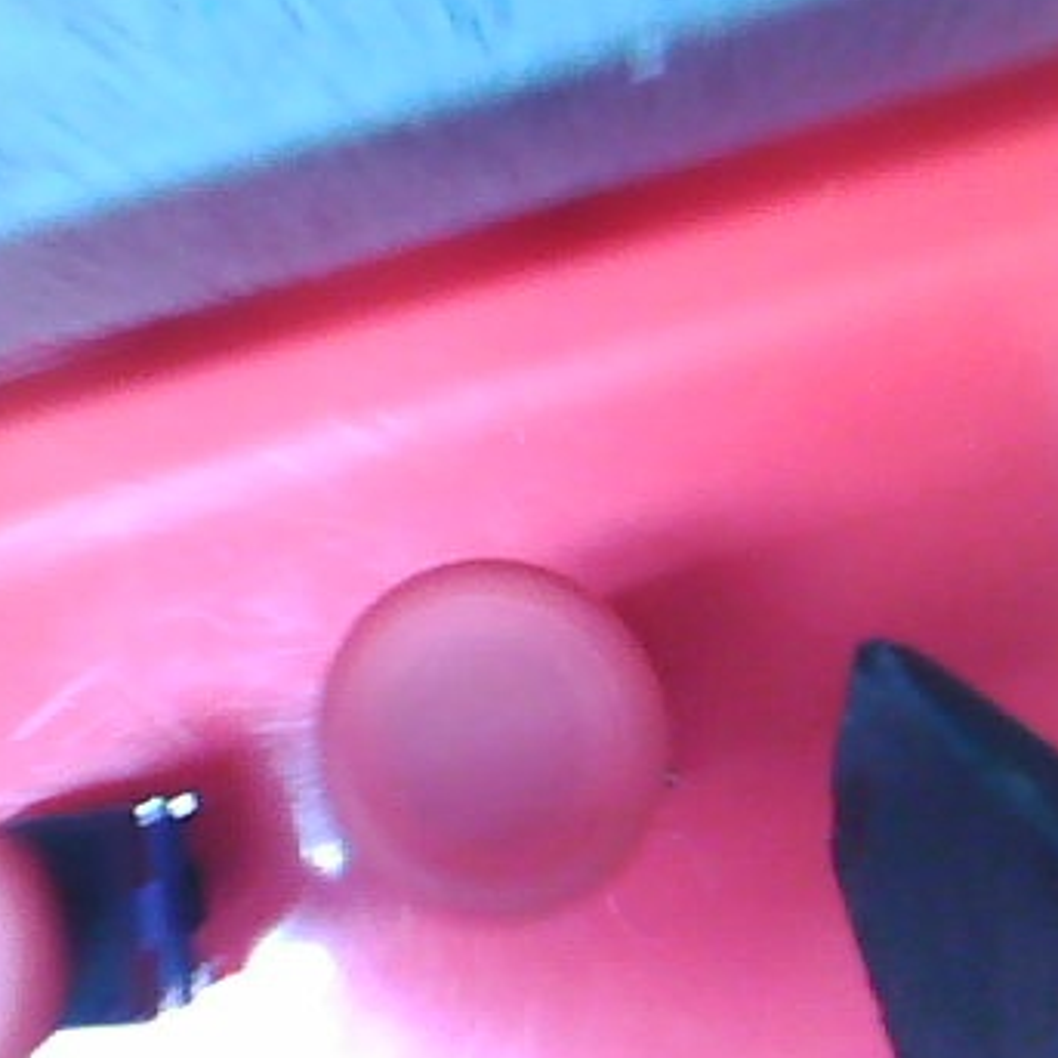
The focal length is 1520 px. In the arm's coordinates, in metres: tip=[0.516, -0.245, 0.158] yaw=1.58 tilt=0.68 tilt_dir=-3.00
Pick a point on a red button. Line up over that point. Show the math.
Red button: at (495, 729)
Going straight down, the gripper lands at: (453, 798)
Offset right in the image ≈ 0.005 m
Offset up in the image ≈ 0.007 m
Image right, in the arm's axes = (cos(yaw), sin(yaw)) = (cos(1.58), sin(1.58)) = (-0.009, 1.000)
Image up, in the arm's axes = (-sin(yaw), cos(yaw)) = (-1.000, -0.009)
Move = offset right * image right + offset up * image up = 0.005 * (-0.009, 1.000) + 0.007 * (-1.000, -0.009) = (-0.007, 0.005) m
Target = tip + move = (0.516, -0.245) + (-0.007, 0.005) = (0.509, -0.240) m
Distance to move = sqrt((-0.007)^2 + 0.005^2) = 0.009 m
Lined up before moving (within 0.02 m)? 0.009 < 0.02, so yes
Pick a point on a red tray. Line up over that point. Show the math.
Red tray: at (936, 396)
Going straight down, the gripper lands at: (453, 798)
Offset right in the image ≈ 0.073 m
Offset up in the image ≈ 0.061 m
Image right, in the arm's axes = (cos(yaw), sin(yaw)) = (cos(1.58), sin(1.58)) = (-0.009, 1.000)
Image up, in the arm's axes = (-sin(yaw), cos(yaw)) = (-1.000, -0.009)
Move = offset right * image right + offset up * image up = 0.073 * (-0.009, 1.000) + 0.061 * (-1.000, -0.009) = (-0.062, 0.072) m
Target = tip + move = (0.516, -0.245) + (-0.062, 0.072) = (0.454, -0.173) m
Distance to move = sqrt((-0.062)^2 + 0.072^2) = 0.095 m
Lined up before moving (within 0.02 m)? 0.095 >= 0.02, so no
